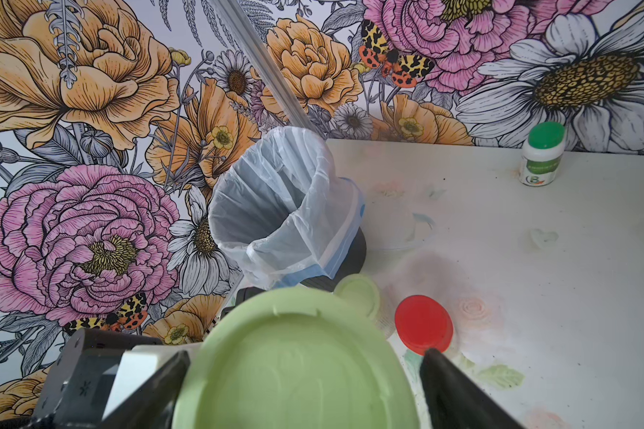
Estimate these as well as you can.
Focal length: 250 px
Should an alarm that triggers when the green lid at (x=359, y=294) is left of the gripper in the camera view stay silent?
yes

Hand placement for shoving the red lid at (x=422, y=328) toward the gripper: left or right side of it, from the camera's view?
right

